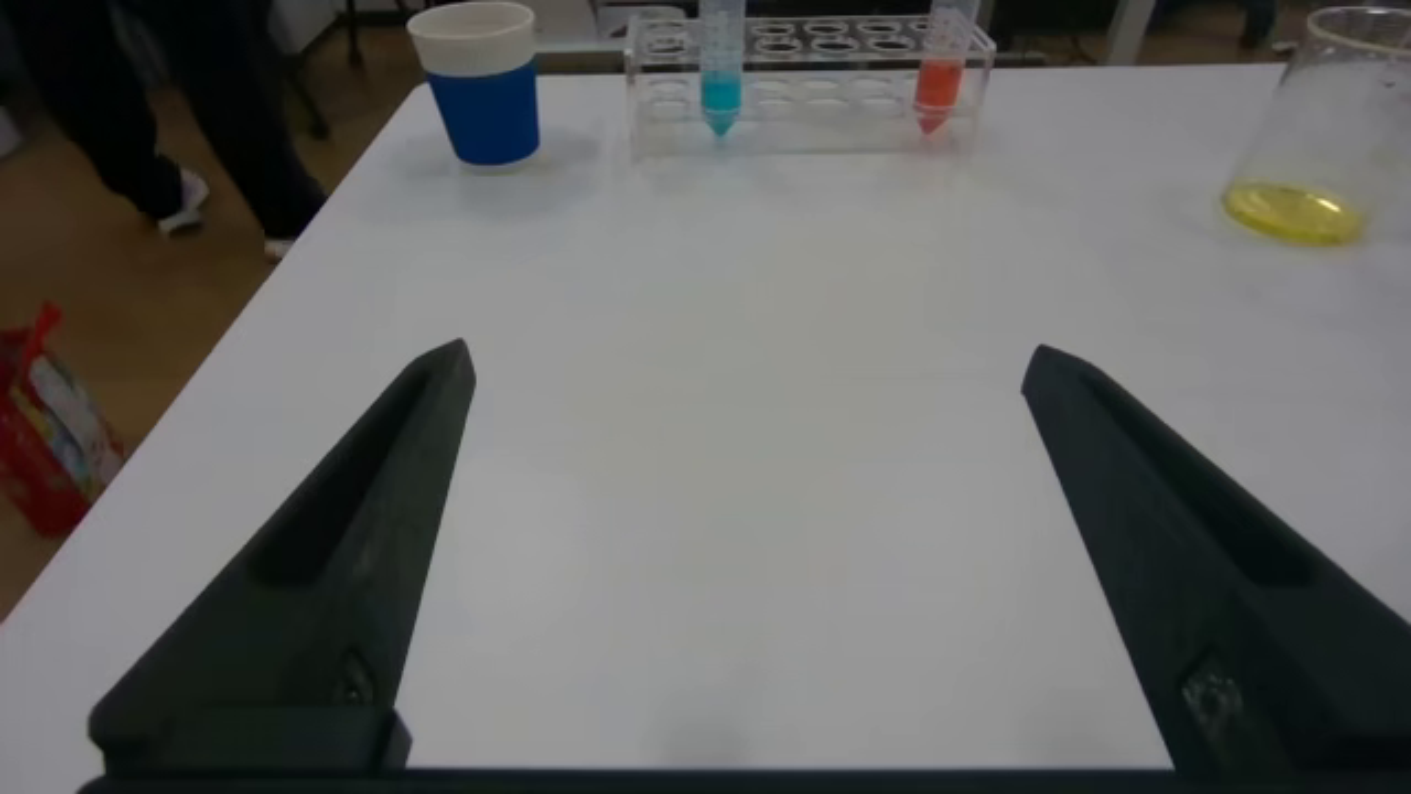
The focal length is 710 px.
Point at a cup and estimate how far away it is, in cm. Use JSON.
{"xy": [472, 36], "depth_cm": 41.3}
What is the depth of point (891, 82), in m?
0.58
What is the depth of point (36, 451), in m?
1.01
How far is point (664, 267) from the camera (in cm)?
39.9
